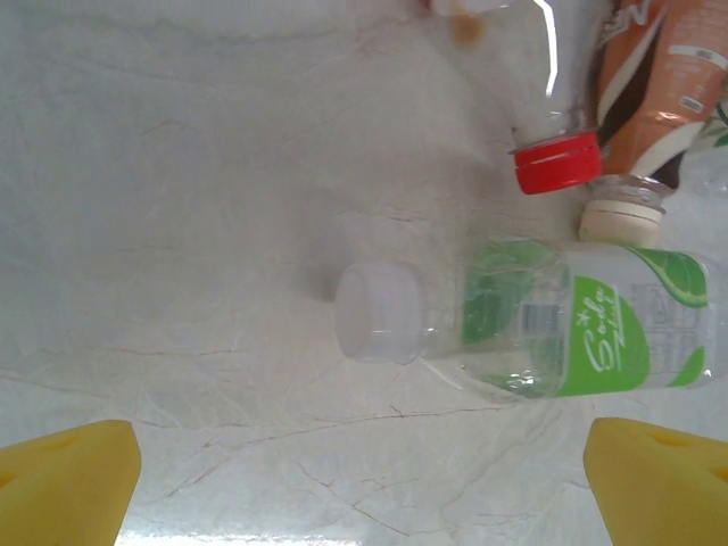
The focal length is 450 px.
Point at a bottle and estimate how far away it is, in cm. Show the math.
Pixel: (537, 319)
Opposite edges: (526, 240), (538, 397)
Size in the image = √((538 - 526)² + (397 - 240)²) = 157 px
True size ≈ 5.2 cm
Distance = focal length × true size / size in the image = 450 × 5.2 / 157 = 14.9 cm
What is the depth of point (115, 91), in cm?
13.9
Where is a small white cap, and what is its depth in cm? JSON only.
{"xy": [620, 222], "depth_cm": 19.6}
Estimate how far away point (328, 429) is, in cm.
16.9
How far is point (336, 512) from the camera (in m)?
0.171
